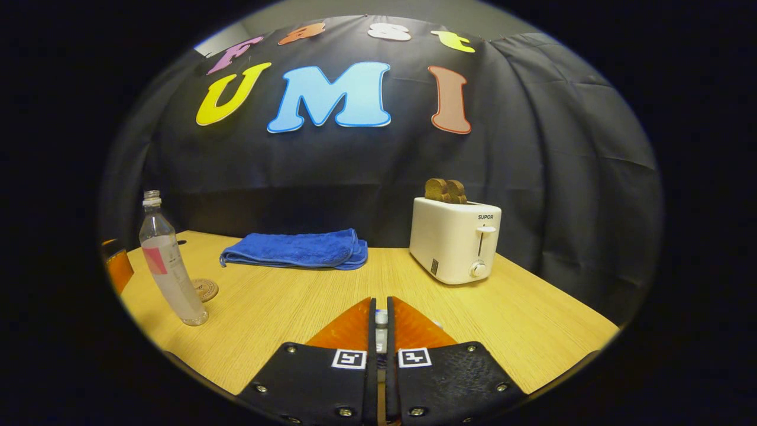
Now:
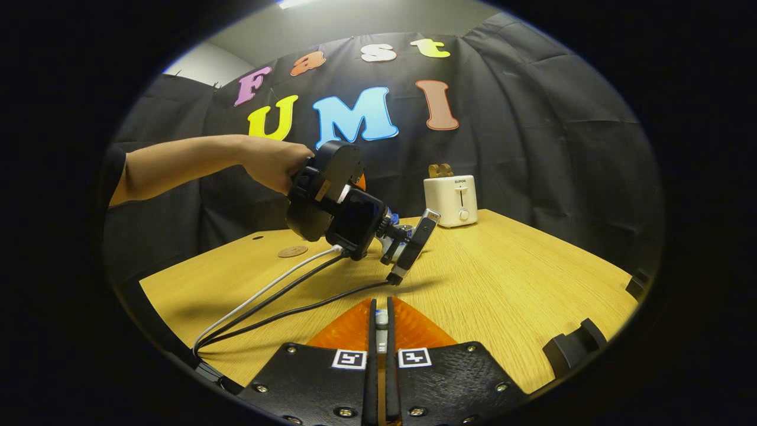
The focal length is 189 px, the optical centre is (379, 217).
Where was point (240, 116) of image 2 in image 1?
[204, 84]
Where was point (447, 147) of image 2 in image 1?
[452, 156]
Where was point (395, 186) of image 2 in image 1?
[371, 200]
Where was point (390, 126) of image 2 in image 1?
[379, 112]
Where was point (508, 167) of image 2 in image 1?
[522, 196]
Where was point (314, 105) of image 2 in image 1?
[286, 74]
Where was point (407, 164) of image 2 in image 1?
[393, 171]
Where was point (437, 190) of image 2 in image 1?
[444, 224]
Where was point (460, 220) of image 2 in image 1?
[470, 276]
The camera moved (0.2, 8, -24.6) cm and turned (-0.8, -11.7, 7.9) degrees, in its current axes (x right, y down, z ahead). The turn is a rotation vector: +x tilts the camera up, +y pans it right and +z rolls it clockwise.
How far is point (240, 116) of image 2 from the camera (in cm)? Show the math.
In image 1: (204, 84)
Lens distortion: too large to triangulate
Depth ≈ 68.4 cm
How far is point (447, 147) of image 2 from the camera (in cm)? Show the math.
In image 1: (452, 156)
Lens distortion: too large to triangulate
Depth ≈ 69.3 cm
